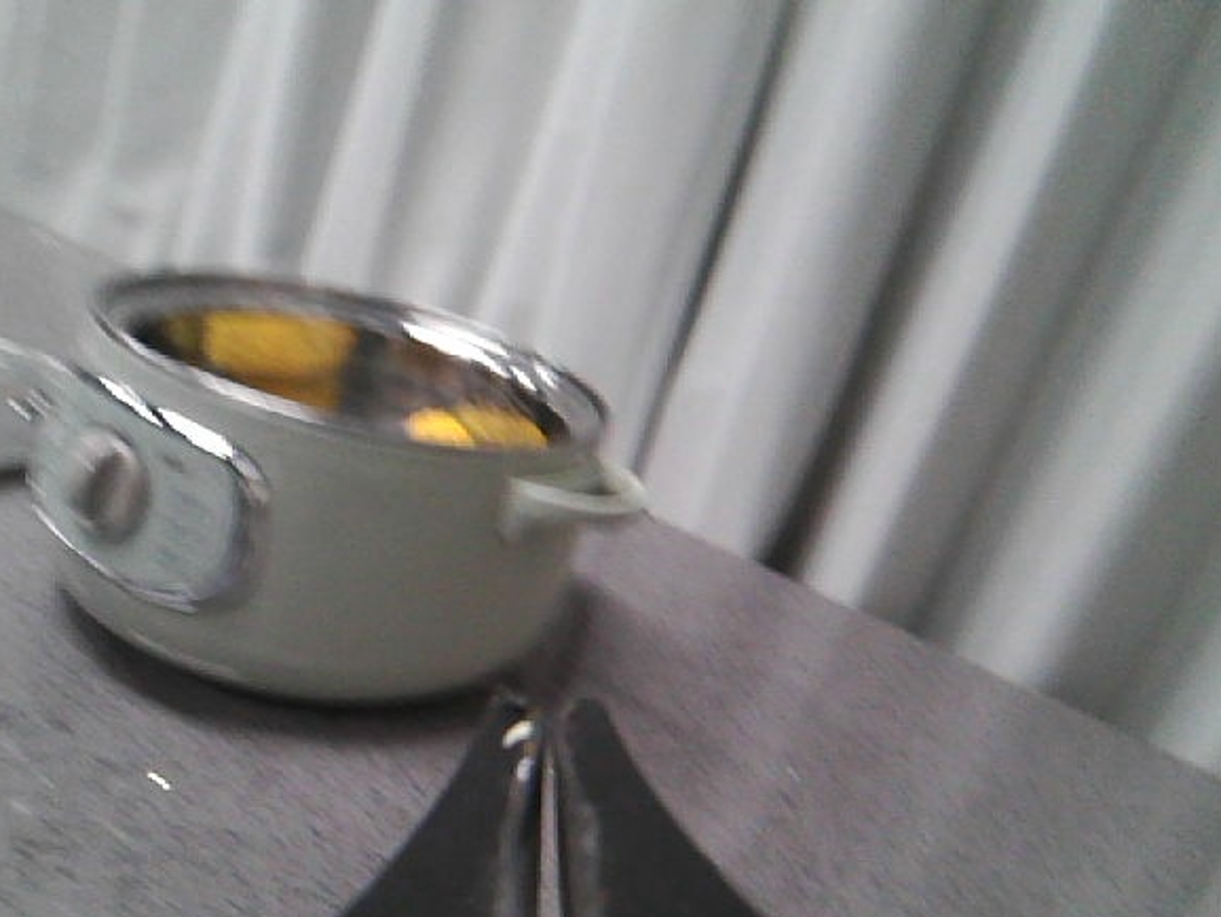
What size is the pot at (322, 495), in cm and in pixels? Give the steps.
Actual span ≈ 22.5 cm
Opposite edges: (37, 438), (572, 545)
Apparent span = √((572 - 37)² + (545 - 438)²) = 546 px
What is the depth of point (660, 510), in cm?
79.7
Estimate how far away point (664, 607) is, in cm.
63.5
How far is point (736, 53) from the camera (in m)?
0.715
